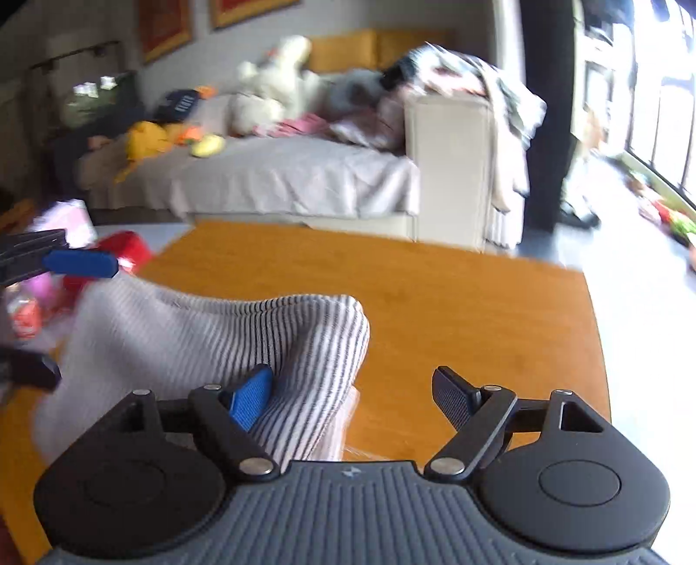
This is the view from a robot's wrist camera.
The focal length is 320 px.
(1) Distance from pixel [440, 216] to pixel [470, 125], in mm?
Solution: My estimate is 304 millimetres.
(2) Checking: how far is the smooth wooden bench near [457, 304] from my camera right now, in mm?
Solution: Maybe 293 millimetres.
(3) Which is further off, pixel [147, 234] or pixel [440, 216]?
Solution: That's pixel [440, 216].
